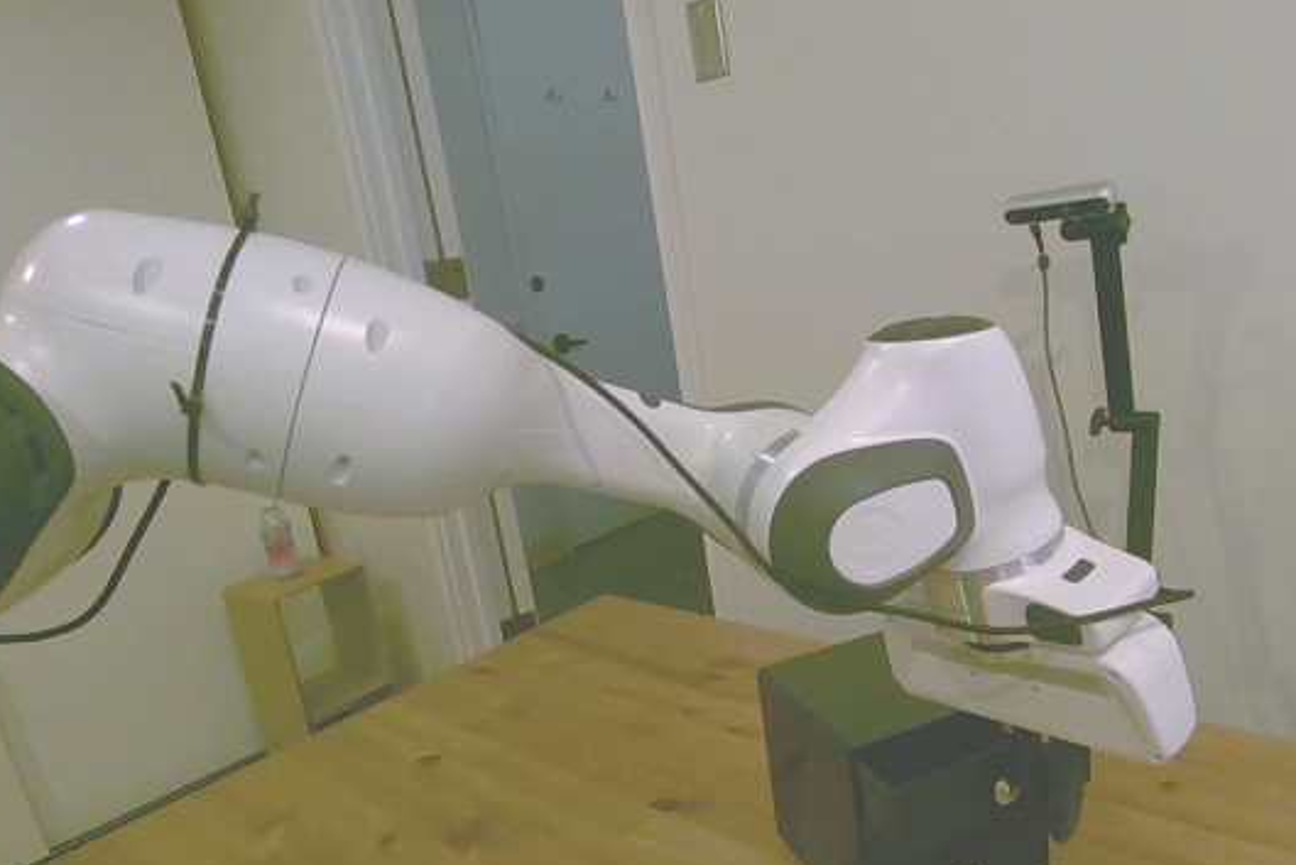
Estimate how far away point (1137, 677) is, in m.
0.489
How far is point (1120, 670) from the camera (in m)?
0.492
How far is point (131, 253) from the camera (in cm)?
35.4
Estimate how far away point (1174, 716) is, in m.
0.501
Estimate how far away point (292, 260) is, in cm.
38.1
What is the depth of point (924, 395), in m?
0.484
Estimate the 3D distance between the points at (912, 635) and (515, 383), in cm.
31.7
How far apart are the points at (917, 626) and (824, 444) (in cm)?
18.6
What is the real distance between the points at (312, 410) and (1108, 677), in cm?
40.3
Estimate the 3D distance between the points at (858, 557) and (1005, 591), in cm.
9.6
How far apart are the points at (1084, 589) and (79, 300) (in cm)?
45.8
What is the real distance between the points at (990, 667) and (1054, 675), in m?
0.044
